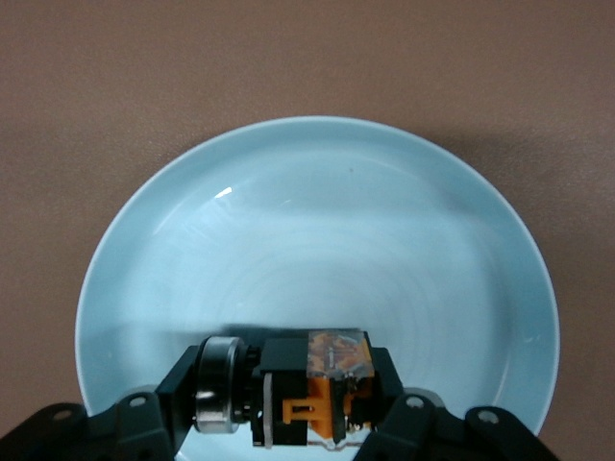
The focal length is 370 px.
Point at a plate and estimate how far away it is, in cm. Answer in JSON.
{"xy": [300, 221], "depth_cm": 14.8}
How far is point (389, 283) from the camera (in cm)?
15.2
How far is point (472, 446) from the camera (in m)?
0.100
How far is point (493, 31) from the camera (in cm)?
14.1
